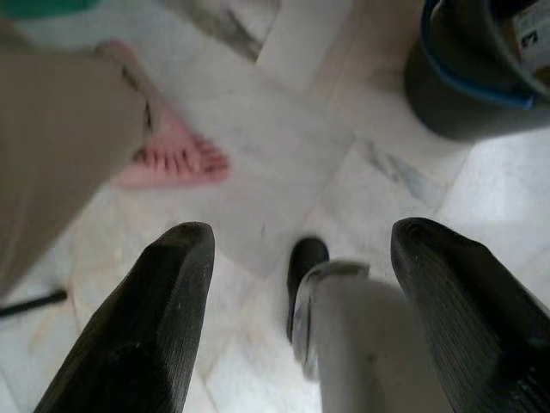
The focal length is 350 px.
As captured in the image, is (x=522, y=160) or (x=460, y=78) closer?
(x=460, y=78)

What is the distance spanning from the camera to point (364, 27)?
25.11 inches

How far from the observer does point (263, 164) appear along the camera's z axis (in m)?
0.629

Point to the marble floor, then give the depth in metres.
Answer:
(284, 164), 0.629 metres

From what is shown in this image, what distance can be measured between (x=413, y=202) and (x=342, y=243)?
0.148 metres

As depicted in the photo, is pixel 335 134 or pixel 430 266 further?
pixel 335 134

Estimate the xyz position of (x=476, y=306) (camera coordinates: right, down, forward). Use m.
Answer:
(0.036, 0.018, 0.063)

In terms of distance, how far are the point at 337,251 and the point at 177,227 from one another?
55.4 centimetres

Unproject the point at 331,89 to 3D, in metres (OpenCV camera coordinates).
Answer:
(0.097, -0.210, 0.635)

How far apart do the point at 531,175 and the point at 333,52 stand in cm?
42.3

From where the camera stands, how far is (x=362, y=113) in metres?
0.633

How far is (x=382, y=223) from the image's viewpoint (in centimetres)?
62.6

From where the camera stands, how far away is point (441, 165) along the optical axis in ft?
2.066

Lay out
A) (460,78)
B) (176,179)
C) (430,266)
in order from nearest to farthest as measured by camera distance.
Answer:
1. (430,266)
2. (460,78)
3. (176,179)

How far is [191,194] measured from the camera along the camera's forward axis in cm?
62.6

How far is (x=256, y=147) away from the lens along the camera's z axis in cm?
63.0

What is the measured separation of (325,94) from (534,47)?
31.1cm

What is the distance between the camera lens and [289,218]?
625 millimetres
